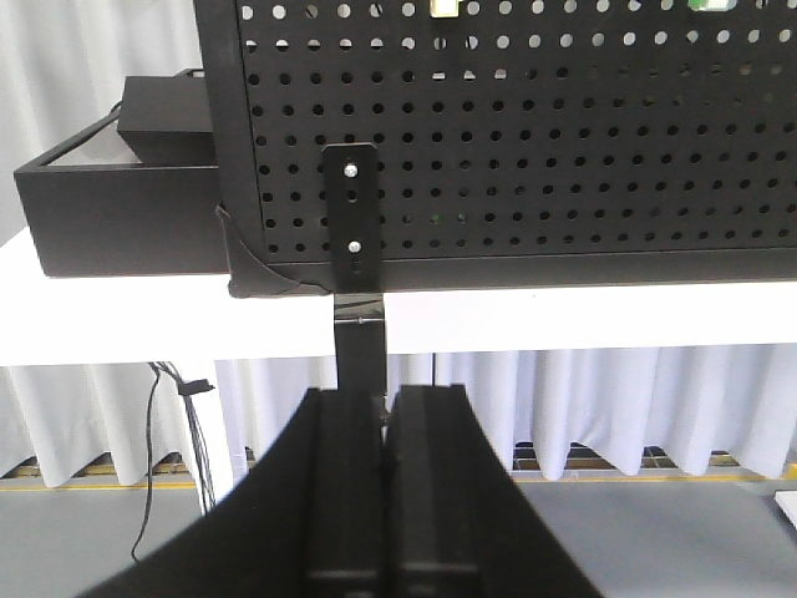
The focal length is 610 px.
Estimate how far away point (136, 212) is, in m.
0.38
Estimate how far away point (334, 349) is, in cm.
35.6
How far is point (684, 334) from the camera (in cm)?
36.3
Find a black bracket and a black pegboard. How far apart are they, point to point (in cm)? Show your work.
Black bracket: at (350, 162), depth ≈ 33.5 cm
Black pegboard: at (570, 127), depth ≈ 33.2 cm
Offset in the image plane ≈ 12.1 cm
Depth offset = 33.5 − 33.2 = 0.3 cm
Straight-line distance = √(offset in the image plane² + depth offset²) = √(12.1² + 0.3²) = 12.1 cm
